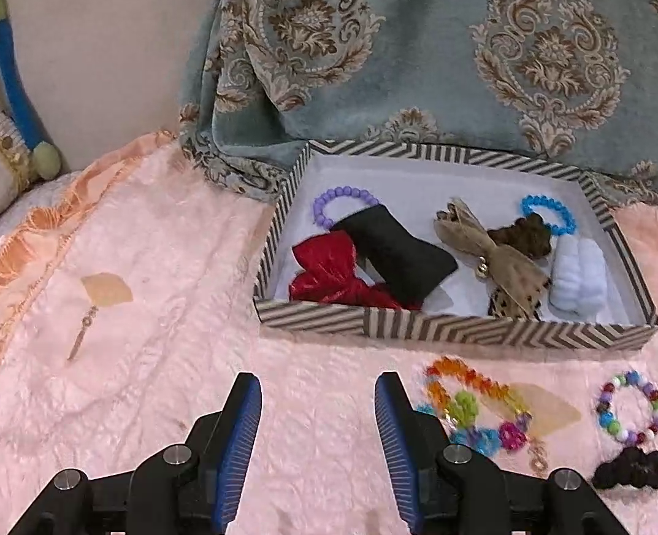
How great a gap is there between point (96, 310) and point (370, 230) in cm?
25.3

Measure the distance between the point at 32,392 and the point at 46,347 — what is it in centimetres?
4.8

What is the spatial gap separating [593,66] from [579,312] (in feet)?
1.04

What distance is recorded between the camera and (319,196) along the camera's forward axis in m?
0.38

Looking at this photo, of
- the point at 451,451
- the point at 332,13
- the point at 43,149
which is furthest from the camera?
the point at 43,149

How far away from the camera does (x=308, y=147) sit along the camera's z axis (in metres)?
0.40

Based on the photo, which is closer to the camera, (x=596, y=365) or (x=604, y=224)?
(x=596, y=365)

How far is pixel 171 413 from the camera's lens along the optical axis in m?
0.21

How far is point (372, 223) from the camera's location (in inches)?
12.21

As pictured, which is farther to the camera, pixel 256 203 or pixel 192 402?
pixel 256 203

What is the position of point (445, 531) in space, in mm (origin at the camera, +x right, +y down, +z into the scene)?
(24, 53, 60)

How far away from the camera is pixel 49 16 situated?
407mm

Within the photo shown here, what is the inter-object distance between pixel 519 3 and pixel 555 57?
0.257 ft

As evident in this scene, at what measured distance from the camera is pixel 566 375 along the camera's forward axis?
0.754 feet

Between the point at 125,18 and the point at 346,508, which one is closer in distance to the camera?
the point at 346,508

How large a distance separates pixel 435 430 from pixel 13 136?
0.80 metres

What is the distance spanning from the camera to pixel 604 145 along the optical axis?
36.6cm

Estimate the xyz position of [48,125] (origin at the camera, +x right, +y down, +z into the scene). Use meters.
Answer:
(-0.541, -0.285, 0.544)

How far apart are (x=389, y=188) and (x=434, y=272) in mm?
146

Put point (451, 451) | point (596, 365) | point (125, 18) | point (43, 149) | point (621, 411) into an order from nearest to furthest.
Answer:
1. point (451, 451)
2. point (621, 411)
3. point (596, 365)
4. point (125, 18)
5. point (43, 149)

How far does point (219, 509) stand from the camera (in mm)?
62

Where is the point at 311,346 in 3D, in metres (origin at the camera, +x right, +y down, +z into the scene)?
(-0.012, 0.055, 0.260)

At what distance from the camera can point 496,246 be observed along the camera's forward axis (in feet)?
0.95
